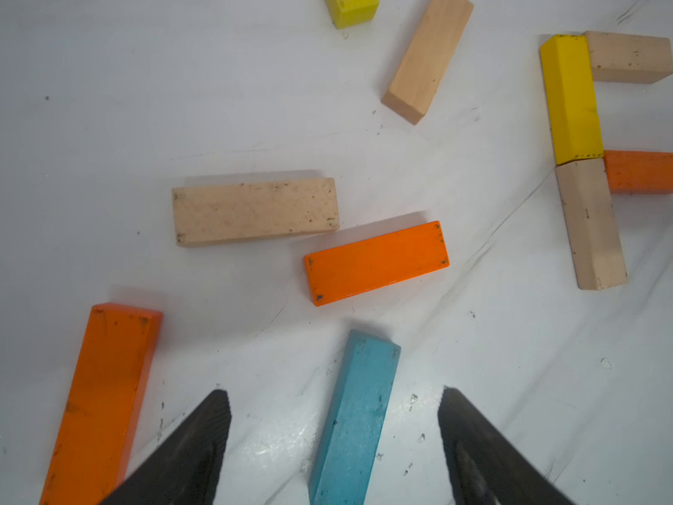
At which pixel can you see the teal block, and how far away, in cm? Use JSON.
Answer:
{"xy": [353, 419], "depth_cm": 16.0}

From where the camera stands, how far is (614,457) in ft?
0.707

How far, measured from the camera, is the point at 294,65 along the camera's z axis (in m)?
0.179

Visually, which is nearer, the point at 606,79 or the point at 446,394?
the point at 446,394

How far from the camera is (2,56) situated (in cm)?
14.7

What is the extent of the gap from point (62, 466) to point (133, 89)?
181 mm

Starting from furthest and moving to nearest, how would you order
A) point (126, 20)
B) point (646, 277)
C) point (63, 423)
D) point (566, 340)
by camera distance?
point (646, 277) > point (566, 340) > point (126, 20) > point (63, 423)

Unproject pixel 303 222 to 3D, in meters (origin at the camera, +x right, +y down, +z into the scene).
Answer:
(-0.019, -0.016, 0.161)

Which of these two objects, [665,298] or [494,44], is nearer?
[494,44]

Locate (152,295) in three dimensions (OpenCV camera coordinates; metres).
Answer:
(-0.101, 0.022, 0.156)

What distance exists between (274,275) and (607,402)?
10.35 inches

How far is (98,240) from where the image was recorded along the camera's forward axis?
5.98 inches

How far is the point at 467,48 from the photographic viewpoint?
8.15 inches

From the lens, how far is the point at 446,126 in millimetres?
200

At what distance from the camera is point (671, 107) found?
0.248 m

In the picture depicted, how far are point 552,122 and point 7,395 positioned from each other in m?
0.373

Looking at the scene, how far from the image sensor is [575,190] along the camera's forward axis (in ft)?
0.676

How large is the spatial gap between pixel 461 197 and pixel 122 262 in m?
0.213
